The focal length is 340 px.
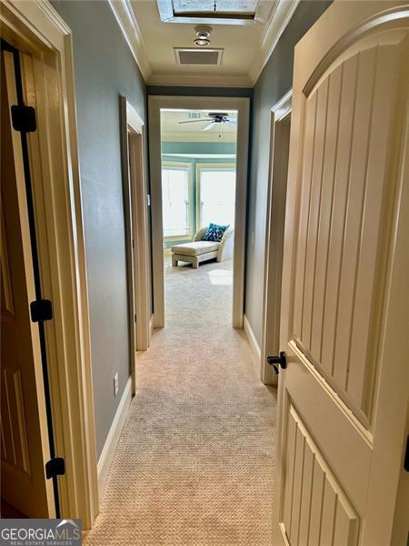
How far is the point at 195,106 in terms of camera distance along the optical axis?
11.2 ft

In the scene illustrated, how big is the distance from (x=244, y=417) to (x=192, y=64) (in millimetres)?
3023

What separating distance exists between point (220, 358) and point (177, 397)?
736mm

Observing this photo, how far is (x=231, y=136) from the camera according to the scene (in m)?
7.55

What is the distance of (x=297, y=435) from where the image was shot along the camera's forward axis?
1.17 meters

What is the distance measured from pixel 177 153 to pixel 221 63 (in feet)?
16.1

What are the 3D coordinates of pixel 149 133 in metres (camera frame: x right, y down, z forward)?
(-0.57, -1.46, 3.50)

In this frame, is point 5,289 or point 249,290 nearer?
point 5,289

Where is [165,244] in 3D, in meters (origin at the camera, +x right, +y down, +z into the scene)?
(-0.97, -0.72, 8.45)

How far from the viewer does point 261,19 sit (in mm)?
2223

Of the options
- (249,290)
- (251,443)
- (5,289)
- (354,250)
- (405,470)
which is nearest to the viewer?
(405,470)

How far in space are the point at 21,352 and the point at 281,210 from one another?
1.98 m

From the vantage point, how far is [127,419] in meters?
2.37

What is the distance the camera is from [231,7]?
2.10 m

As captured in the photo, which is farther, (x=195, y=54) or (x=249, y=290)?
(x=249, y=290)

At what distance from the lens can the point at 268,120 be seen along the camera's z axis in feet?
8.80

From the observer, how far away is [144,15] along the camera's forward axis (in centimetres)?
221

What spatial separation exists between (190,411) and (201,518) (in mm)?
853

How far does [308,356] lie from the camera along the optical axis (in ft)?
3.58

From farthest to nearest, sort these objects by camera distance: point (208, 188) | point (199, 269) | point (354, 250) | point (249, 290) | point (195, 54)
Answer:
point (208, 188) > point (199, 269) > point (249, 290) > point (195, 54) > point (354, 250)

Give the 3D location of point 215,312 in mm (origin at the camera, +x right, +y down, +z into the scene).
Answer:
(153, 531, 4504)

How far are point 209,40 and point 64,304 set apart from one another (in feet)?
7.58

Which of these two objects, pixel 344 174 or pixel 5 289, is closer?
pixel 344 174
